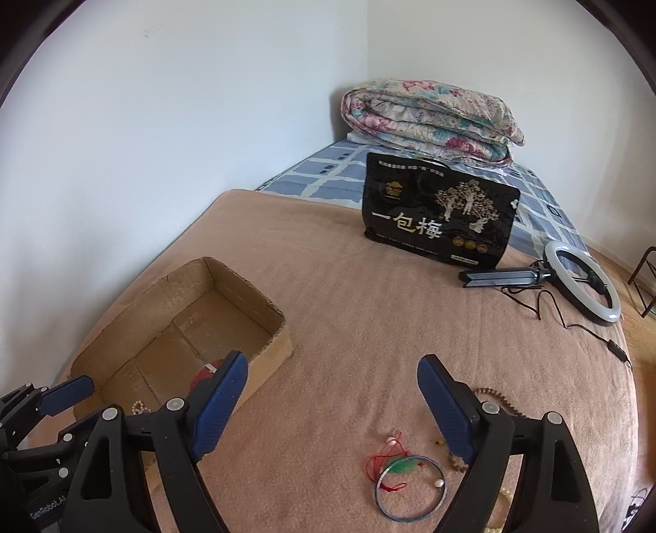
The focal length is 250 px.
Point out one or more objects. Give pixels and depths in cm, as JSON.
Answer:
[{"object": "green charm", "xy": [400, 465], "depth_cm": 18.1}, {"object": "blanket", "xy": [349, 308], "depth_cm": 31.7}]

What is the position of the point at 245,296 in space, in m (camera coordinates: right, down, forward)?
(-0.098, 0.013, 0.279)

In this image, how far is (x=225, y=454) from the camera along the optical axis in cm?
18.9

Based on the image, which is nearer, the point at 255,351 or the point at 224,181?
the point at 255,351

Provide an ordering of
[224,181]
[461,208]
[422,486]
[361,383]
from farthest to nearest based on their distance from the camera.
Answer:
[224,181] → [461,208] → [361,383] → [422,486]

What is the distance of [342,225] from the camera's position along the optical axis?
1.464ft

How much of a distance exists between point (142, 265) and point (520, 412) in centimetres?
62.3

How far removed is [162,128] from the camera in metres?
0.32

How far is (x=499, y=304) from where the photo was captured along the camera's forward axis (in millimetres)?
313

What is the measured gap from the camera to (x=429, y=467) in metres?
0.18

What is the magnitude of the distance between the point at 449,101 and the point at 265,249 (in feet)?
2.75

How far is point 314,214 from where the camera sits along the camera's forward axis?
46.8cm

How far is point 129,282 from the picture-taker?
357mm

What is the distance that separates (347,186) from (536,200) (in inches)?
28.24

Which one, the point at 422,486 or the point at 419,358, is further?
the point at 419,358

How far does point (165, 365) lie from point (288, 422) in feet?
0.54

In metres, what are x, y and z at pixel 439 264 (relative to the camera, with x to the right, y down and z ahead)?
(0.173, -0.033, 0.375)

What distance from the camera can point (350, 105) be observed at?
793 millimetres
